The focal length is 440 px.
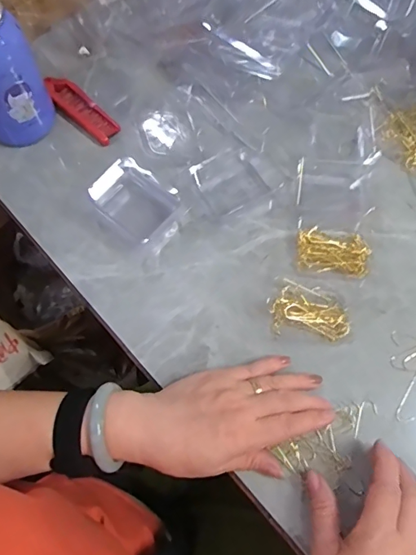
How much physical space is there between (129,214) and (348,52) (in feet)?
1.086

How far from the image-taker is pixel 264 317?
1.367 feet

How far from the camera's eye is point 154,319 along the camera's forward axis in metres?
0.414

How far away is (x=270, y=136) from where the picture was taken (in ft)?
1.620

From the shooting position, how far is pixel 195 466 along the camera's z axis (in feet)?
1.103

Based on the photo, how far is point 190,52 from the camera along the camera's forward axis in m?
0.507

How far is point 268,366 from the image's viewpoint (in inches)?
15.37

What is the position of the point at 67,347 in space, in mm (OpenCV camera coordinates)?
(-244, 122, 773)

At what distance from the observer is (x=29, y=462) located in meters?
0.335

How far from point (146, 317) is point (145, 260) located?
2.37 inches

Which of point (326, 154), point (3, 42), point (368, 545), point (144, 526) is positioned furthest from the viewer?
point (326, 154)

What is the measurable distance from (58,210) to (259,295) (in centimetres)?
22.5

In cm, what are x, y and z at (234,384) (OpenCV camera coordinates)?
(2.2, 8.9, 36.9)

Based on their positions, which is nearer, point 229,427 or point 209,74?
point 229,427

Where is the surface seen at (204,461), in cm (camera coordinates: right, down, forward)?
(-0.3, 13.9, 33.5)

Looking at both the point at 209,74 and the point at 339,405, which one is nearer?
the point at 339,405

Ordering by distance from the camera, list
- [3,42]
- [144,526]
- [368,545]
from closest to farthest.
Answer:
[368,545] < [3,42] < [144,526]

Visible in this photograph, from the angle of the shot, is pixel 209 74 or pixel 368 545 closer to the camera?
pixel 368 545

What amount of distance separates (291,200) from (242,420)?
0.769 feet

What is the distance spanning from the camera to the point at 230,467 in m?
0.349

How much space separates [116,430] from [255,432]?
10.6 cm

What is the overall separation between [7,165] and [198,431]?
35.3cm

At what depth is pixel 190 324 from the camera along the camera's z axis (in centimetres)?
41.3
